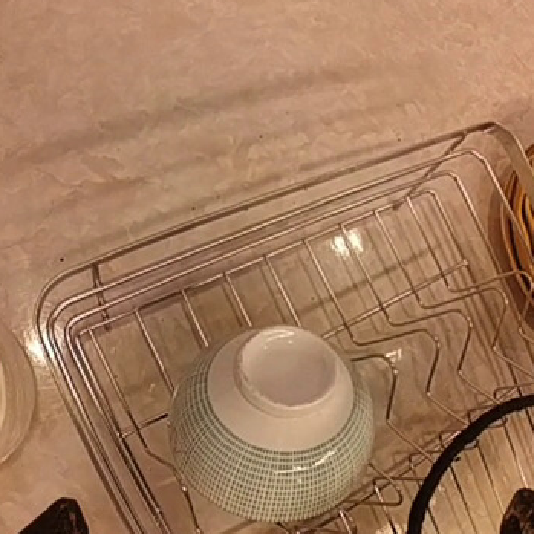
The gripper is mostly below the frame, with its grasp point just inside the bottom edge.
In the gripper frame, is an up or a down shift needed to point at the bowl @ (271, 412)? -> Move down.
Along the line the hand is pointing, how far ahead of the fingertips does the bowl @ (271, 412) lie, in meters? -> I'd say 0.117 meters.
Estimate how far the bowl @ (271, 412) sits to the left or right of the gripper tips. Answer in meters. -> It's 0.008 meters left.
